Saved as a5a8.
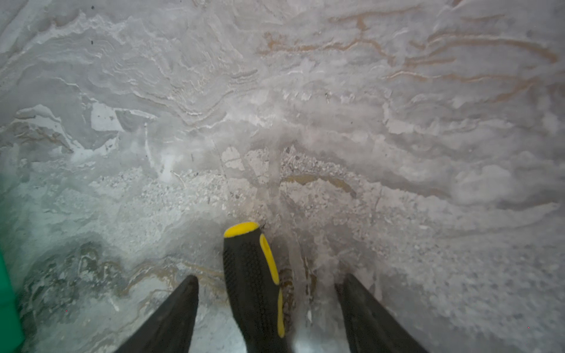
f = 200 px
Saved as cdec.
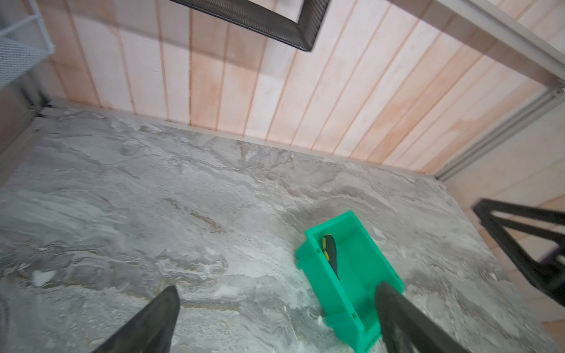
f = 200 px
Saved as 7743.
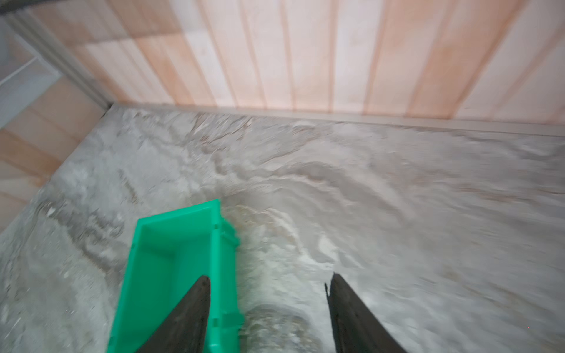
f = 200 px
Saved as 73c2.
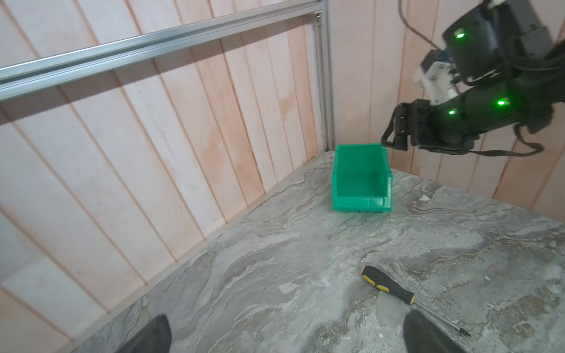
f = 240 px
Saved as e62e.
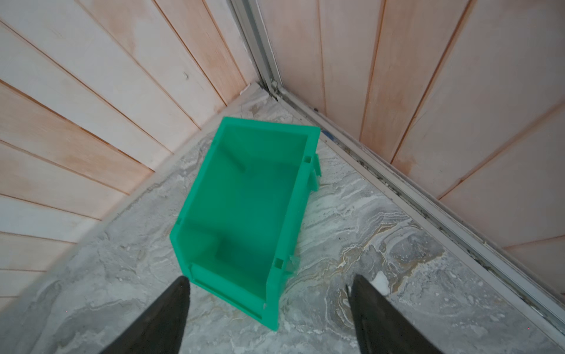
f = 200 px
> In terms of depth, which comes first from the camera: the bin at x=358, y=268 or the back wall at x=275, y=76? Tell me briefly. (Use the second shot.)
The bin, I think.
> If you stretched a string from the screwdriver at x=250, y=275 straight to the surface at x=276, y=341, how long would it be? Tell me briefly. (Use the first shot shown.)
Approximately 29 mm.
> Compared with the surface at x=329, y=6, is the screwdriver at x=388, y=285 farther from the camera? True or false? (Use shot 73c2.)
false
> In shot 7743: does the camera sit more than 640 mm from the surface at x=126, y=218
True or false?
false
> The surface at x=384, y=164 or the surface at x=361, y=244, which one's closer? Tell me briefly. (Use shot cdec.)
The surface at x=361, y=244, by the look of it.
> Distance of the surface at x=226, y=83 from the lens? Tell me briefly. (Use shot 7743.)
The depth is 448 mm.
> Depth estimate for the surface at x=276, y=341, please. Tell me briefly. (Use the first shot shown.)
About 87 mm.
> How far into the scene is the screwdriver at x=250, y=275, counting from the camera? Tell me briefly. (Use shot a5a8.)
Roughly 88 mm from the viewpoint.
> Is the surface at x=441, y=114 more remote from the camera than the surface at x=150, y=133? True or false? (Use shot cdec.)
true
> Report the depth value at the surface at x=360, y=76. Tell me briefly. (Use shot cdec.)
It's about 466 mm away.
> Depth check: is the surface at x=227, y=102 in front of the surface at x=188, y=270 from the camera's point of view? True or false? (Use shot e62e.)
false
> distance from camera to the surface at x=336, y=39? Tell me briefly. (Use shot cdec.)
I'd estimate 404 mm.
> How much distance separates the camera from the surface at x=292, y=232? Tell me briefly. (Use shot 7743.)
The depth is 290 mm.
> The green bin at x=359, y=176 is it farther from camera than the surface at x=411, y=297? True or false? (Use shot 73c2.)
true
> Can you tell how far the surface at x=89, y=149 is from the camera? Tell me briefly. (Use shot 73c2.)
It's roughly 397 mm from the lens.
